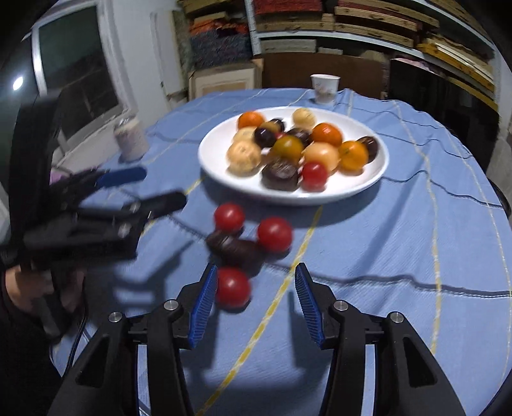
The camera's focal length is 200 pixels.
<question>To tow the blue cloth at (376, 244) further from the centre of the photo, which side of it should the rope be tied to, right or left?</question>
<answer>right</answer>
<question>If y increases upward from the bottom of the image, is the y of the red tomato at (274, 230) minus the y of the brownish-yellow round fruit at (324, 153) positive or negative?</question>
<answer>negative</answer>
